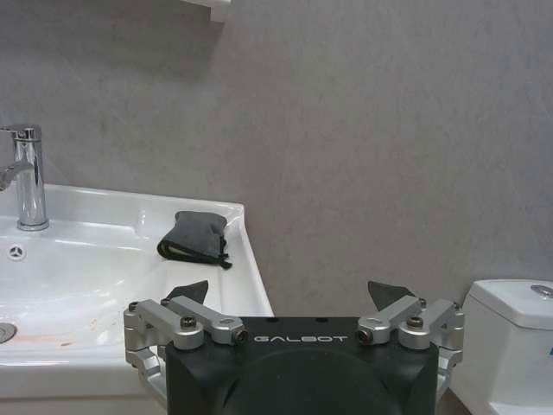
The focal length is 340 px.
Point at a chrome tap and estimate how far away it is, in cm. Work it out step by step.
Position in the image: (26, 136)
Edges: (17, 124), (26, 230)
Size in the image = sqrt((26 - 17)^2 + (230 - 124)^2) = 106 px
Actual size ≈ 19.3 cm
Depth = focal length * actual size / size in the image = 340 * 19.3 / 106 = 61.9 cm
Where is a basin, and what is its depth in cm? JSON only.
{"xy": [72, 274], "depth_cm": 60.4}
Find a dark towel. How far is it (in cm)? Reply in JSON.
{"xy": [196, 237], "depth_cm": 60.8}
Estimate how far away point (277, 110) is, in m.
0.726
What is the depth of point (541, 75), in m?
0.815
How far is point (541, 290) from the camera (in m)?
0.902
